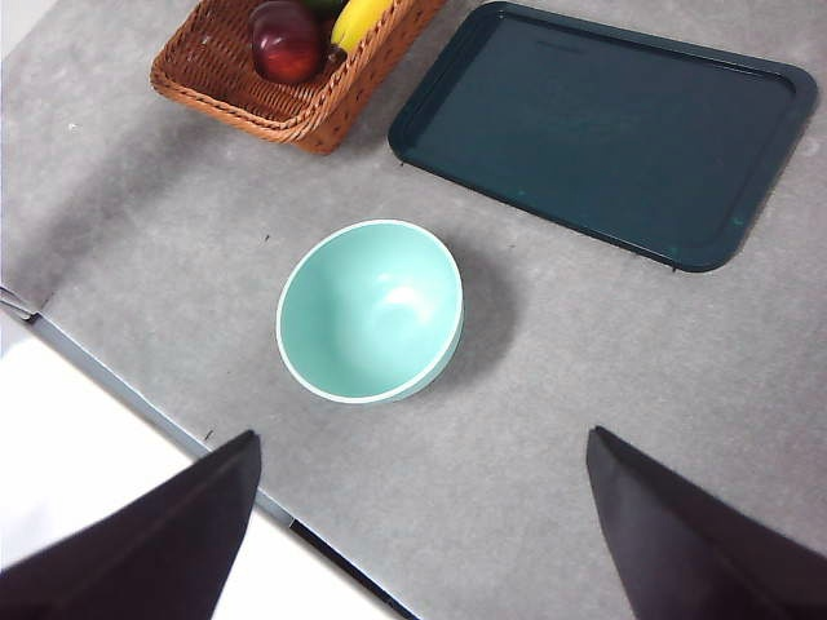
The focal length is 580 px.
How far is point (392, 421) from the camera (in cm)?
37.5
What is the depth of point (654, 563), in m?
0.09
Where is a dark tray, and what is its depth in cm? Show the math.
Location: (607, 123)
Edges: (441, 54), (774, 183)
Span in pixels = sqrt((774 - 441)**2 + (183 - 54)**2) = 357 px
Actual span ~ 26.8 cm
Depth = focal length * actual span / span in pixels = 580 * 26.8 / 357 = 43.5 cm
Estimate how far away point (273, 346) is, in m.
0.42
